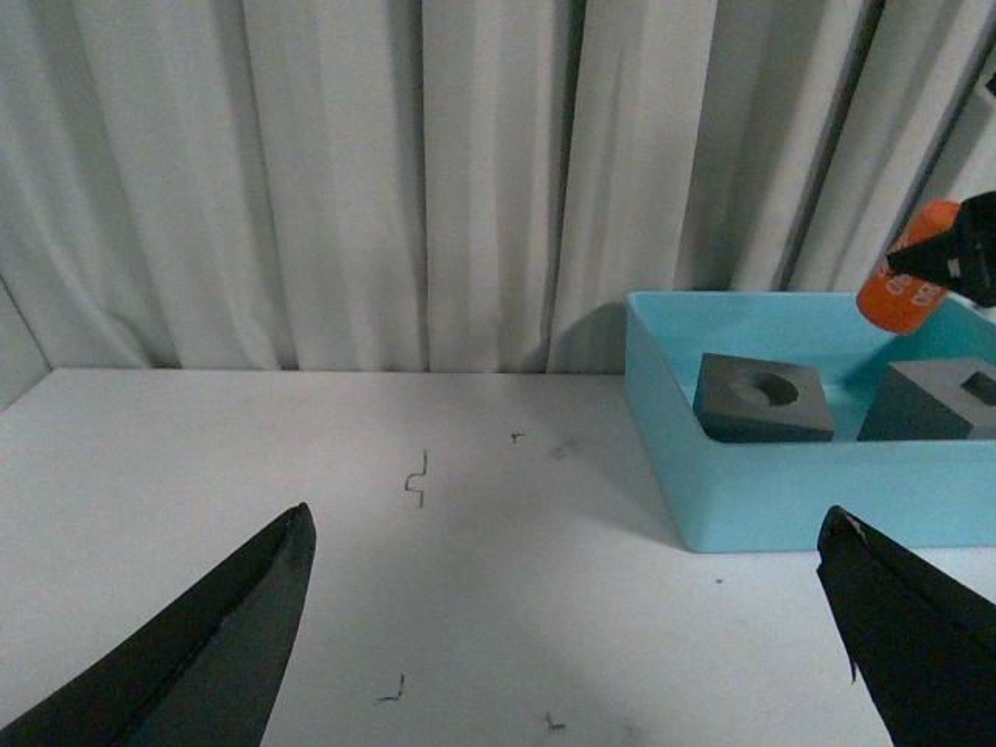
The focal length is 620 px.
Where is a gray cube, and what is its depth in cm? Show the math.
Pixel: (752, 400)
Endpoints: (696, 394), (830, 411)
Apparent size = sqrt((830 - 696)**2 + (411 - 394)**2) = 135 px
Physical size ~ 9.4 cm
Depth = focal length * physical size / apparent size = 620 * 9.4 / 135 = 43.2 cm
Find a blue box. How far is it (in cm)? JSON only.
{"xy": [738, 497], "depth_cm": 39.9}
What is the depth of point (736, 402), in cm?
45.1
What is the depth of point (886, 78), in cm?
48.1
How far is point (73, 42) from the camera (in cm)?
47.8
